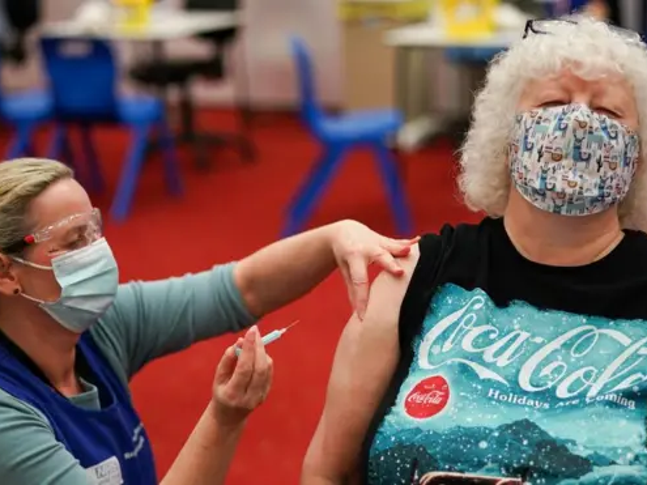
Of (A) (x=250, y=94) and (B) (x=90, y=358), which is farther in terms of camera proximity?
(A) (x=250, y=94)

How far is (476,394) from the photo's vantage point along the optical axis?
5.08 ft

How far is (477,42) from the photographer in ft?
16.8

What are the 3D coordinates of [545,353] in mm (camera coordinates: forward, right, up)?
(1556, 345, -173)

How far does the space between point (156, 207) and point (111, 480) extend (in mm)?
4088

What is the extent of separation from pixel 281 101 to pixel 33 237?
6579mm

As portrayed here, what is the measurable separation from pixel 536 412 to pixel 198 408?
1897 millimetres

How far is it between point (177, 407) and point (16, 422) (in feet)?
5.95

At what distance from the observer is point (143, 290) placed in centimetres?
193

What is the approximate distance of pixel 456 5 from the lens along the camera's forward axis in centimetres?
536

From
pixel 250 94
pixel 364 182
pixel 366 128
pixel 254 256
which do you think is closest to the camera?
pixel 254 256

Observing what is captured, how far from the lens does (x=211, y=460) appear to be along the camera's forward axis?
145cm

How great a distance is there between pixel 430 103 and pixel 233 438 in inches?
243

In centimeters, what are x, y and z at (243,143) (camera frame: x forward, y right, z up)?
(669, -53, 66)

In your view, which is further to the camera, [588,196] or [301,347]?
[301,347]

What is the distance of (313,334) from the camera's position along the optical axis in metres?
3.78

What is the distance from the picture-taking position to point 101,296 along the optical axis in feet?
5.67

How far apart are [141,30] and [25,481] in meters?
4.71

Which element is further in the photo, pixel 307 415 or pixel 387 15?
pixel 387 15

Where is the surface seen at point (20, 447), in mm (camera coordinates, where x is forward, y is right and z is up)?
(1467, -440, -298)

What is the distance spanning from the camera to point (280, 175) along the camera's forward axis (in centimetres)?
627

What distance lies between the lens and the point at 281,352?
361 cm

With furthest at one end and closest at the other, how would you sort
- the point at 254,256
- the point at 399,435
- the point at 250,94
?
the point at 250,94 > the point at 254,256 > the point at 399,435
